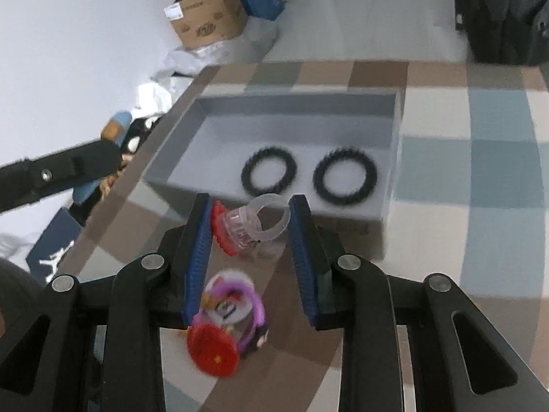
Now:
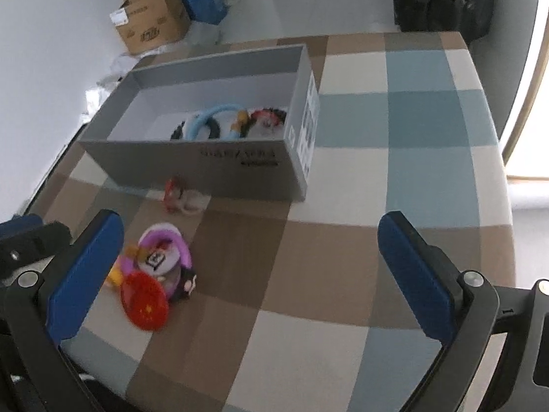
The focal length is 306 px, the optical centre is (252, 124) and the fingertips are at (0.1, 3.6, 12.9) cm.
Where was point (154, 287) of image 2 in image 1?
[224, 338]
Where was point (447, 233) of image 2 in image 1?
[506, 303]
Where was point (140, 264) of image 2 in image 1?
[209, 312]
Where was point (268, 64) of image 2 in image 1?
[354, 106]
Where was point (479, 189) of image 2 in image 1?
[546, 258]
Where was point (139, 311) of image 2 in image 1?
[207, 359]
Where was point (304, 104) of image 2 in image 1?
[395, 162]
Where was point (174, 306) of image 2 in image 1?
[244, 359]
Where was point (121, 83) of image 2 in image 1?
[181, 97]
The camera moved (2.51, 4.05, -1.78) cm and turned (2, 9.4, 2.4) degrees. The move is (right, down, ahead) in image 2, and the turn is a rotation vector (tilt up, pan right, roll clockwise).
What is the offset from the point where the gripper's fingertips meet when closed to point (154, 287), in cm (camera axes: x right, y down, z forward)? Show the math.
In image 1: (224, 338)
Lens distortion: too large to triangulate
Depth by eye ≈ 16.3 cm
Right of the camera ≈ -6.1 cm
Down from the camera ≈ 10.1 cm
Offset = (right, down, depth) - fingertips = (-6.1, 10.1, 16.3) - (0.1, 3.6, 12.9) = (-6.2, 6.5, 3.4) cm
Between the fingers? no
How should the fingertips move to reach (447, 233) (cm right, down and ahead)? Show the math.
In image 1: (506, 303)
Lens distortion: too large to triangulate
Depth by eye ≈ 14.7 cm
Right of the camera ≈ 11.6 cm
Down from the camera ≈ 6.5 cm
Offset = (right, down, depth) - fingertips = (11.6, 6.5, 14.7) - (0.1, 3.6, 12.9) = (11.5, 2.9, 1.8) cm
Between the fingers? no
